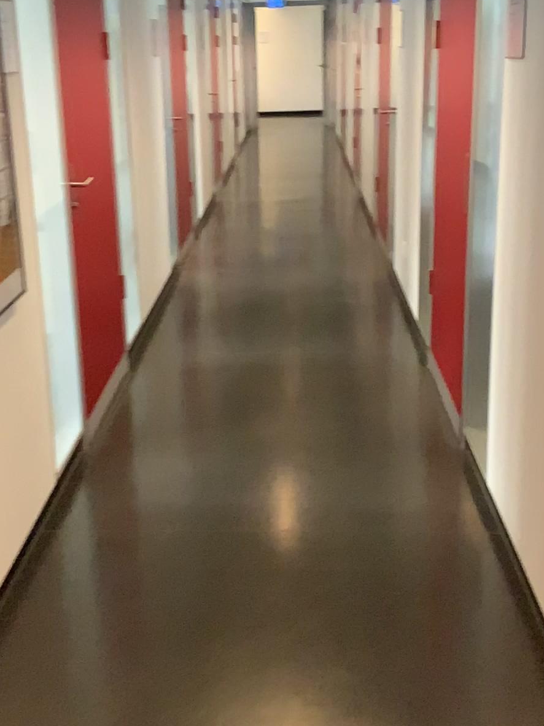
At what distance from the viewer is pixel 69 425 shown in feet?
12.3

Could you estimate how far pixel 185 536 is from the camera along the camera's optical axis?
3.28 m

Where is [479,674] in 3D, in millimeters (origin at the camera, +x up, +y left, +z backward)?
(-788, -525, -2564)

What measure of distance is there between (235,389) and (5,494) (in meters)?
1.90

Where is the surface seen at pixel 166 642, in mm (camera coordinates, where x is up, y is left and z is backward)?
(-760, 289, -2715)

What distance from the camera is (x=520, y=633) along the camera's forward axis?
273cm

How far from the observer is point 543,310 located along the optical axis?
8.48 ft

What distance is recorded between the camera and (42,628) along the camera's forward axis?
2770 mm

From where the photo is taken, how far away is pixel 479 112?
3575 mm

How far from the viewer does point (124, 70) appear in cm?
475

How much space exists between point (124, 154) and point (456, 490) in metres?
2.35

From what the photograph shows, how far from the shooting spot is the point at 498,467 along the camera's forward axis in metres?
3.28

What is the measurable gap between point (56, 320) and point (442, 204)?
1724mm

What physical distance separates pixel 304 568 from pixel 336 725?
0.73 m

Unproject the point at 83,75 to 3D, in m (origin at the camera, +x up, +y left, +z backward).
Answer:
(1.21, 0.79, -4.03)

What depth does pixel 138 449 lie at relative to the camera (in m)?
3.99
